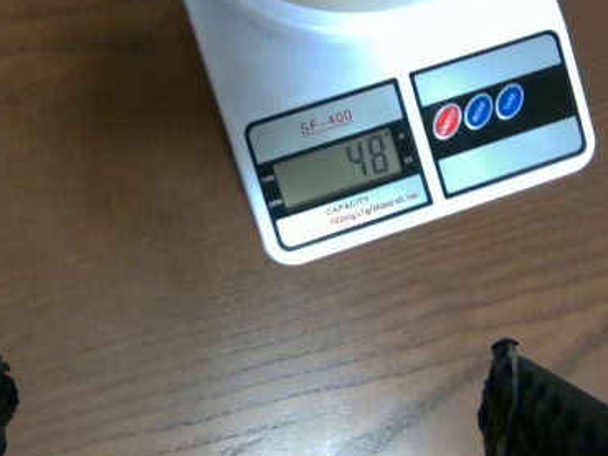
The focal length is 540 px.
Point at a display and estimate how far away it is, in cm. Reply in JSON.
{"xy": [356, 162], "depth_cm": 22.3}
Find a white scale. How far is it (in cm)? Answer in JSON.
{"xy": [403, 111], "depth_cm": 22.4}
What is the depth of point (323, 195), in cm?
22.2
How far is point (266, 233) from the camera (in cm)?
22.1
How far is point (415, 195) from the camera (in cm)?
22.6
